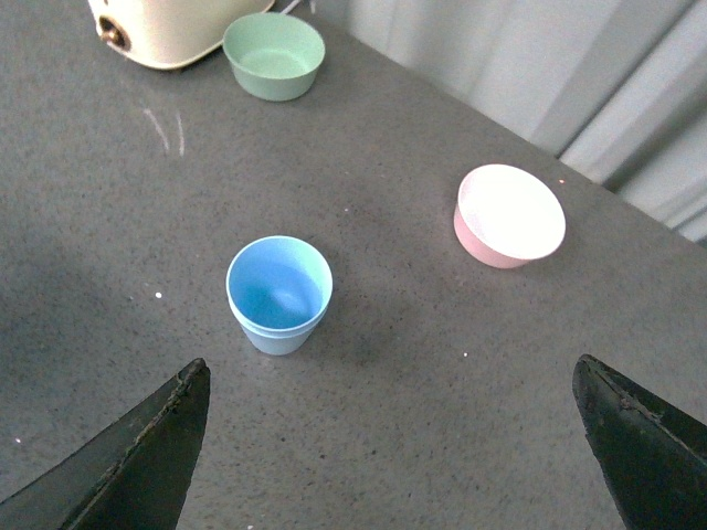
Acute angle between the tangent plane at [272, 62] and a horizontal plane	6 degrees
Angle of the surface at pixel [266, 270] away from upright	9 degrees
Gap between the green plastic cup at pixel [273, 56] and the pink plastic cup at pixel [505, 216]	212 millimeters
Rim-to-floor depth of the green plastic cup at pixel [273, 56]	36 millimeters
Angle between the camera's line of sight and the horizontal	60 degrees
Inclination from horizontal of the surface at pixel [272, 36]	48 degrees
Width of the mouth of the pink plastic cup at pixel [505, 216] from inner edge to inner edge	115 millimeters
